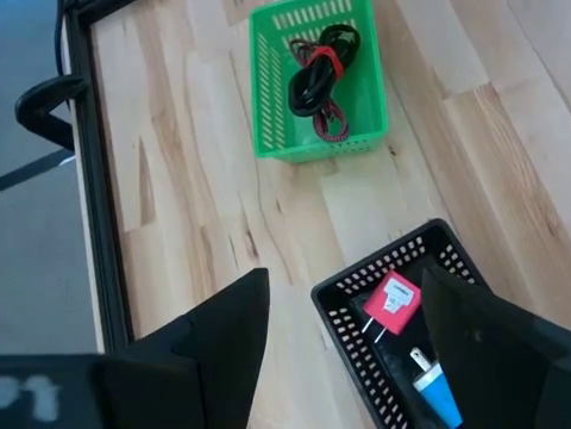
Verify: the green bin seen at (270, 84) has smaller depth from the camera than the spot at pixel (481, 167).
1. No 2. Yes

1.

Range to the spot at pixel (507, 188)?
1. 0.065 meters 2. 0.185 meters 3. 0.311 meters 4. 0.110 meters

3.

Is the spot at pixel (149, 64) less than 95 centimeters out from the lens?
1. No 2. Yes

2.

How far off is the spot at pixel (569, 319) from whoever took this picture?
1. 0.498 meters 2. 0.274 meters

2.

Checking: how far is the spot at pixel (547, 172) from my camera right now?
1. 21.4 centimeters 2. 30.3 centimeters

2.

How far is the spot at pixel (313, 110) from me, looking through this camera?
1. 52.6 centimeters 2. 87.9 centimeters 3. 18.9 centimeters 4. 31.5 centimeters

4.

